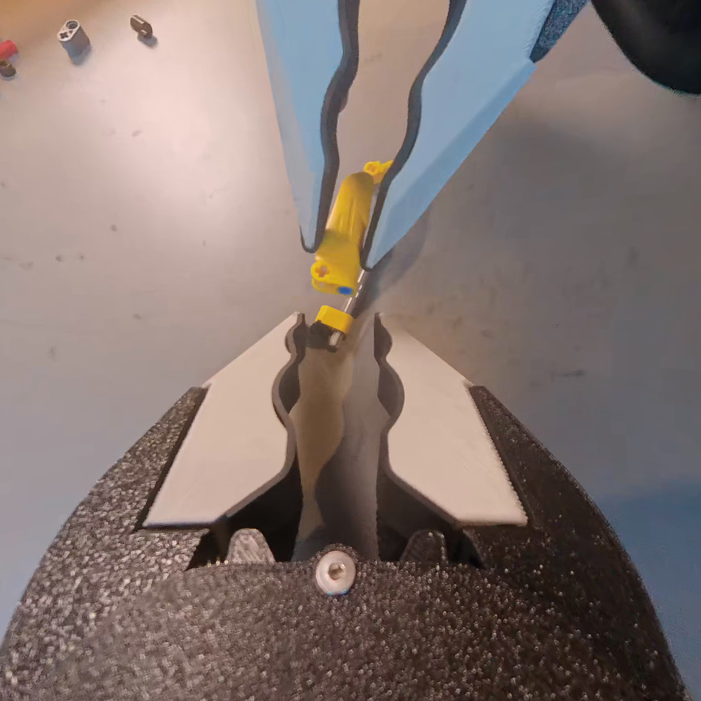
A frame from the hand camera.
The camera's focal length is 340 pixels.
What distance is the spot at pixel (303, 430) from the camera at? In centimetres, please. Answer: That's 14.3 centimetres.
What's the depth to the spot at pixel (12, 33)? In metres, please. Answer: It's about 0.187 metres away.
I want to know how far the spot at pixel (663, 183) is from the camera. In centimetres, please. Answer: The depth is 18.2 centimetres.
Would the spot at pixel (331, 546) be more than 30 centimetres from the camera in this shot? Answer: no
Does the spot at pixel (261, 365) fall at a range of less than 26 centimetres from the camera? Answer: yes
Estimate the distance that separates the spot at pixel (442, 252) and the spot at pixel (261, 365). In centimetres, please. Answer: Roughly 10.9 centimetres.
